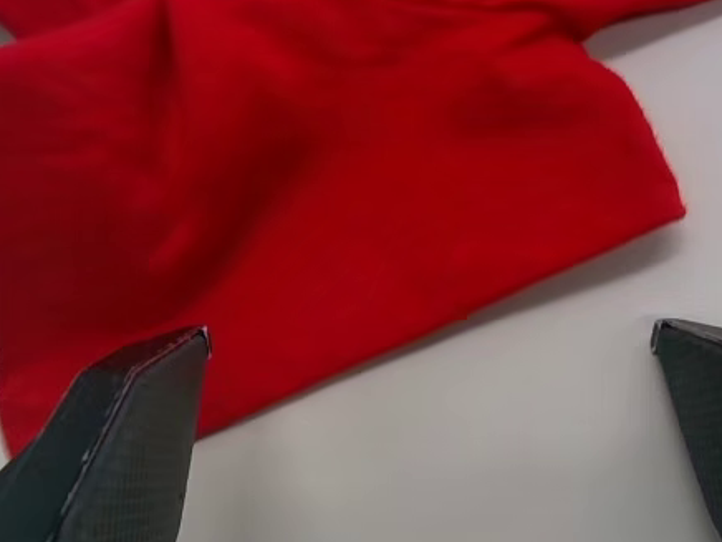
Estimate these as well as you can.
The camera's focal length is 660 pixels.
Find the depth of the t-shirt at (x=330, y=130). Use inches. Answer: Somewhere near 4.8in.
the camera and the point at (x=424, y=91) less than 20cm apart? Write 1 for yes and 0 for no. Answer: 1
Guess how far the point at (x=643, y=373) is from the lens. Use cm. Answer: I'd estimate 9.7cm.
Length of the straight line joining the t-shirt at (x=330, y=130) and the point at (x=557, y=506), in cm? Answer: Around 7.5cm.
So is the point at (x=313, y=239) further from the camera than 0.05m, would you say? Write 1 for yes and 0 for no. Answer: 1
